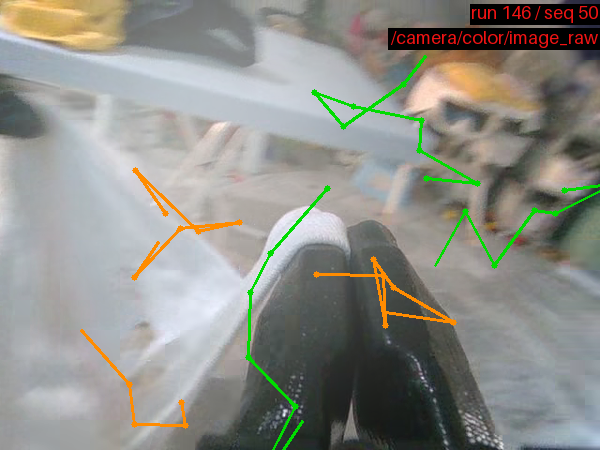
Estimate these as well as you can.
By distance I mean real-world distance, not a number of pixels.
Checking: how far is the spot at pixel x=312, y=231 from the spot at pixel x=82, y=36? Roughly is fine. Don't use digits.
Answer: Fifty-nine centimetres.
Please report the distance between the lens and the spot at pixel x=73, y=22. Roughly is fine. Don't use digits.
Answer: Fifty-two centimetres.
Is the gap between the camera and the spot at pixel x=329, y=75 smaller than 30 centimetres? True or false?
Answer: False.
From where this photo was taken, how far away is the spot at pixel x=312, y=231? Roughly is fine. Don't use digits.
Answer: Eight centimetres.
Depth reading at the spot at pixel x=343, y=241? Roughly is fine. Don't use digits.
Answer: Eight centimetres.
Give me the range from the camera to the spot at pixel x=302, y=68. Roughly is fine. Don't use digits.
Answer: Seventy-seven centimetres.
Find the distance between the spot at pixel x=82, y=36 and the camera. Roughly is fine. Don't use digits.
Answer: Fifty-two centimetres.
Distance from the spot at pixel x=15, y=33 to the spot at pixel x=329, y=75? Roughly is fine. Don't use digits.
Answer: Fifty-three centimetres.
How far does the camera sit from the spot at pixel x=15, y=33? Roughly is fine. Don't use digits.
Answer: Forty-nine centimetres.
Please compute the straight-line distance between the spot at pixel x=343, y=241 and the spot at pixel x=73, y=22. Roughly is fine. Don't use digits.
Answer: Sixty-two centimetres.
